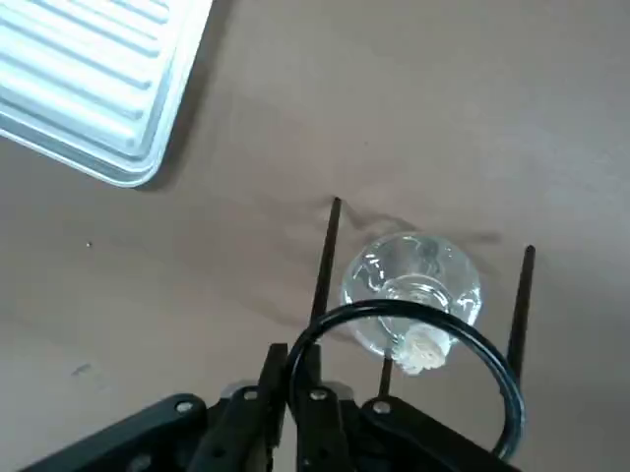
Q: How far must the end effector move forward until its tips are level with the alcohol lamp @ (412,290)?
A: approximately 2.2 inches
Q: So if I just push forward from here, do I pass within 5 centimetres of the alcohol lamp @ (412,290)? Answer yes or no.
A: no
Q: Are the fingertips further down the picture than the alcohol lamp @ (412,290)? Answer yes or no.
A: yes
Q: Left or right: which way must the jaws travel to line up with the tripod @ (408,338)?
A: right
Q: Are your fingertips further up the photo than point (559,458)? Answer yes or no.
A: yes
